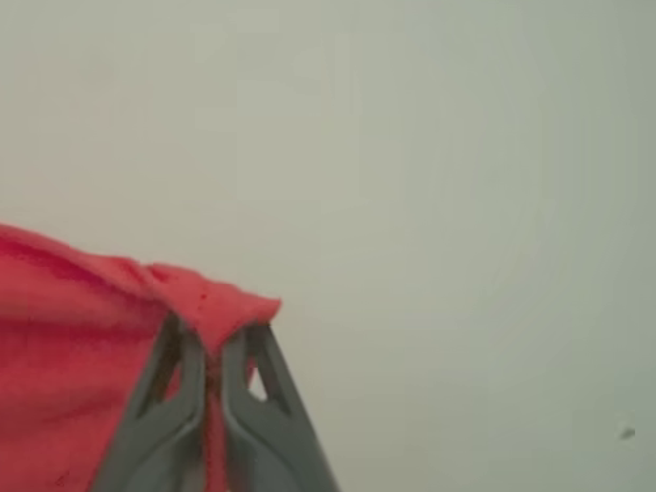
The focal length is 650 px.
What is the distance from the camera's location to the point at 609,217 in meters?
0.277

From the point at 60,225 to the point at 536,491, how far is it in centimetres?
24.5

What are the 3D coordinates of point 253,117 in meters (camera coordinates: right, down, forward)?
(-0.030, -0.051, 0.260)

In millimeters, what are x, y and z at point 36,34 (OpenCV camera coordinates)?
(-115, -84, 249)

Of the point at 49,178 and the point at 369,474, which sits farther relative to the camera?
the point at 369,474

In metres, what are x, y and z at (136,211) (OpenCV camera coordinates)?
(-0.080, -0.015, 0.265)

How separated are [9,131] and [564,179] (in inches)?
8.88

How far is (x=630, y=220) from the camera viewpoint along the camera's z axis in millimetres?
277

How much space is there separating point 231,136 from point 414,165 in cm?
7.4

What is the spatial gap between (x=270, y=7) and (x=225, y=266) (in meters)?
0.103

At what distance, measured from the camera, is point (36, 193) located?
26.1cm

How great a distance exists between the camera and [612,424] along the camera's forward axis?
0.296 meters

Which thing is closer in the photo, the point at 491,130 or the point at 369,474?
the point at 491,130

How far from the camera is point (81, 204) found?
0.263 m

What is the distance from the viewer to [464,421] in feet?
0.959

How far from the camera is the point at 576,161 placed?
10.68 inches

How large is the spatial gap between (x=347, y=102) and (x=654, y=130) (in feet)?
0.389

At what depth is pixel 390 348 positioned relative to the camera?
28.3 centimetres

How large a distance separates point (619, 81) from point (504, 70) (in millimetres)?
44

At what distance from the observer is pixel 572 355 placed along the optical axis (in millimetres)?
288
